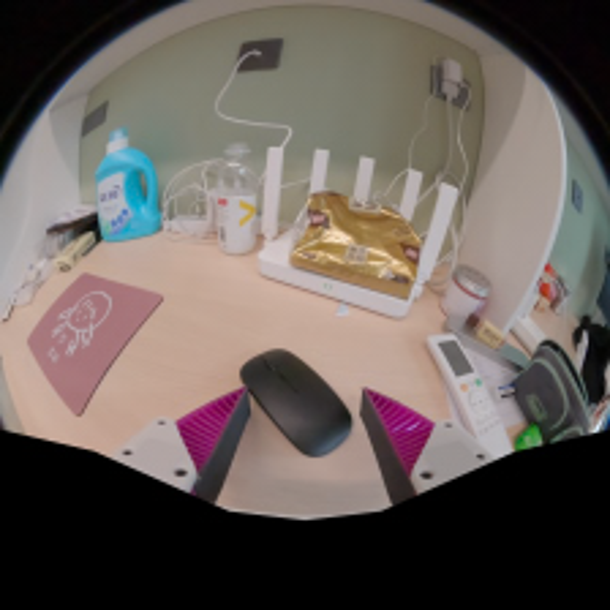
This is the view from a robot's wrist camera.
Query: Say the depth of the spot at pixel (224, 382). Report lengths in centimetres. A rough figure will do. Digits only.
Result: 21
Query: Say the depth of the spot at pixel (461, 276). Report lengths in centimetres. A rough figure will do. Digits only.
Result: 29
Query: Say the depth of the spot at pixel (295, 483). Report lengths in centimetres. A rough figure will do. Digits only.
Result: 14
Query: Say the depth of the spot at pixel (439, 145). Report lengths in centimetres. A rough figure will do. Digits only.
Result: 32
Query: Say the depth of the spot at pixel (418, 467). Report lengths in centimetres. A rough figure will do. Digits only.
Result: 7
